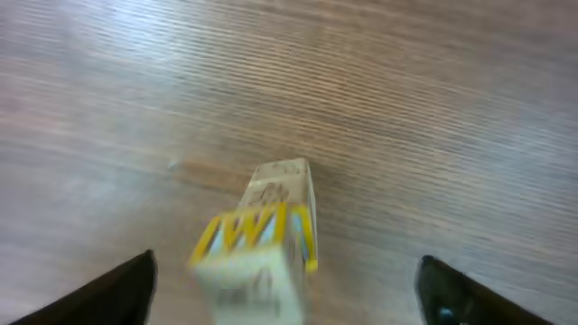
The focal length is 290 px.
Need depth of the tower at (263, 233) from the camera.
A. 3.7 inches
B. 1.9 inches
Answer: A. 3.7 inches
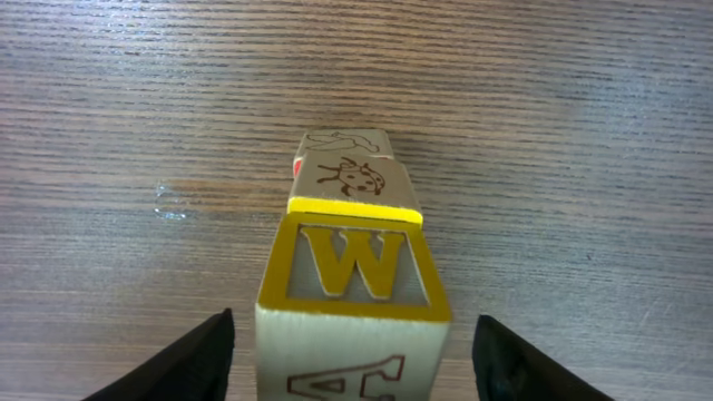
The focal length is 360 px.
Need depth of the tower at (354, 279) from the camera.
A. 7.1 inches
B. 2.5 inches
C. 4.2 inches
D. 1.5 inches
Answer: B. 2.5 inches
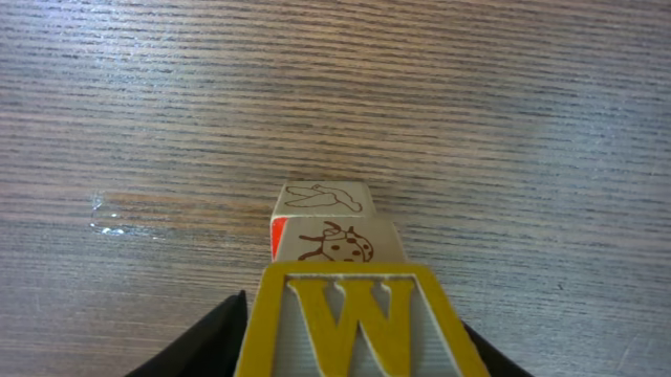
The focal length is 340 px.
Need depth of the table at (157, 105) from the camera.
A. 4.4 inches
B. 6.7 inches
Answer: A. 4.4 inches
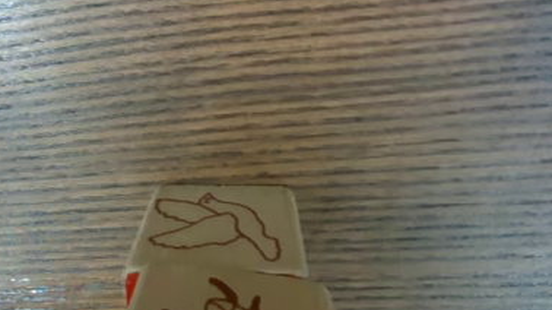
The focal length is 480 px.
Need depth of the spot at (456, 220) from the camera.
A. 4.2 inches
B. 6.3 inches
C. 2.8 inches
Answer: A. 4.2 inches
